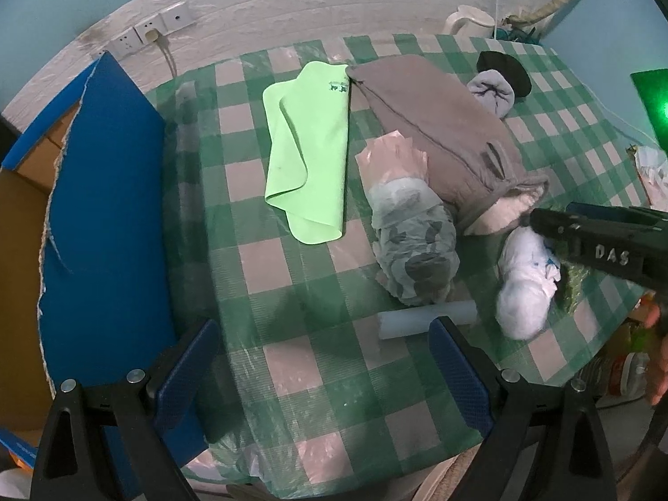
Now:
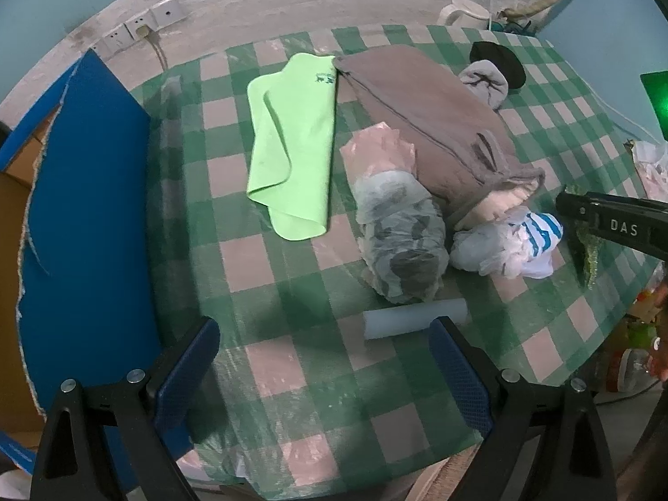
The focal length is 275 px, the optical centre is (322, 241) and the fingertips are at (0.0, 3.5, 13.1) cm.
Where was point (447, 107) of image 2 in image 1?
[456, 116]
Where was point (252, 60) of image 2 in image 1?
[267, 67]
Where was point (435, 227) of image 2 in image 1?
[446, 232]
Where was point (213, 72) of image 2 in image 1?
[228, 78]
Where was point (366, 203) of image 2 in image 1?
[382, 209]
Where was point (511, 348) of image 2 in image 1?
[518, 348]
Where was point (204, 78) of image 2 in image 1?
[219, 84]
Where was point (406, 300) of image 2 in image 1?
[419, 302]
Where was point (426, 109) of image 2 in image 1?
[435, 118]
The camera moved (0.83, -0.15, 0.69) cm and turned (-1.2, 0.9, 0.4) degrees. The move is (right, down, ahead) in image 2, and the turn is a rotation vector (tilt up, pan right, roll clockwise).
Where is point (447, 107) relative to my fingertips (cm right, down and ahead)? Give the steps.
Match in image 1: (456, 116)
Lens distortion: too large to triangulate
Estimated depth ~ 18.8 cm
Right of the camera ~ 10.2 cm
Down from the camera ~ -10.9 cm
Offset = (right, down, depth) - fingertips = (10.2, -10.9, 18.8) - (0.0, 3.5, 13.1) = (10.2, -14.4, 5.7) cm
Between the fingers? no
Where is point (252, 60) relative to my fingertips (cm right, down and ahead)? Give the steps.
Match in image 1: (267, 67)
Lens distortion: too large to triangulate
Estimated depth ~ 23.0 cm
Right of the camera ~ -7.2 cm
Down from the camera ~ -18.5 cm
Offset = (right, down, depth) - fingertips = (-7.2, -18.5, 23.0) - (0.0, 3.5, 13.1) = (-7.2, -22.0, 9.9) cm
Between the fingers? no
